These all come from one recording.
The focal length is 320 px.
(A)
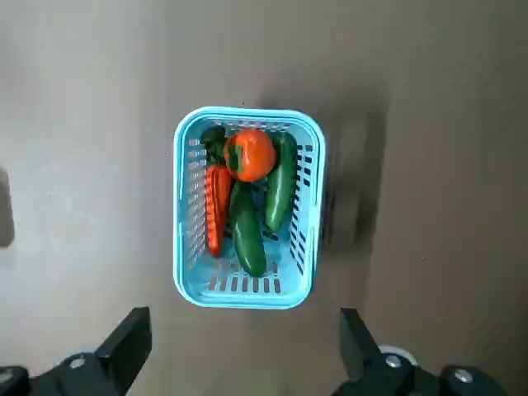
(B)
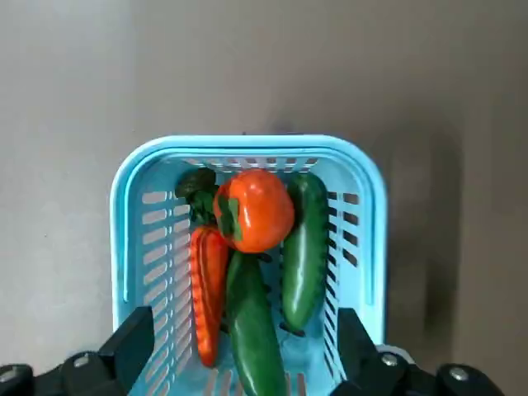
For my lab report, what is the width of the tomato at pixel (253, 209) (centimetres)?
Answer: 7.8 cm
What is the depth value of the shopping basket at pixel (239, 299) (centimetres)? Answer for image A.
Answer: Depth: 44.9 cm.
